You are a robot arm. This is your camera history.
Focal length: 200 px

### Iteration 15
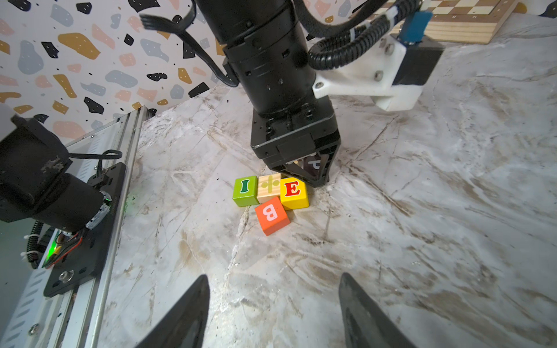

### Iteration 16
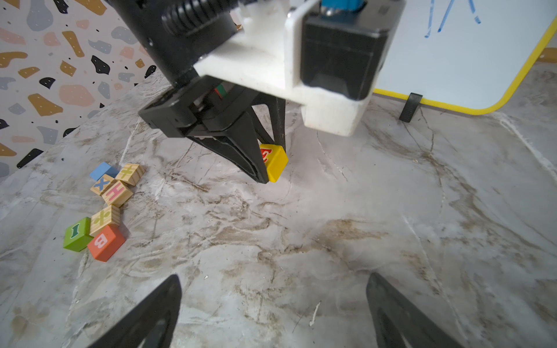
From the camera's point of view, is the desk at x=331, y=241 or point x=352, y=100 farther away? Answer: desk at x=331, y=241
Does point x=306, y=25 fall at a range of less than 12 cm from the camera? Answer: Yes
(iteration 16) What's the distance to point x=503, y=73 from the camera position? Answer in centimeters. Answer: 18.7
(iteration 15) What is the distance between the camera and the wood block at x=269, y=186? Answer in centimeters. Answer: 23.3
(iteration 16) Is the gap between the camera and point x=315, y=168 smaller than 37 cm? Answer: Yes
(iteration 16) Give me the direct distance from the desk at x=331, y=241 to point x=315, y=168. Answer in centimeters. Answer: 8.5
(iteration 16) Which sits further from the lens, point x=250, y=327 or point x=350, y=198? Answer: point x=350, y=198
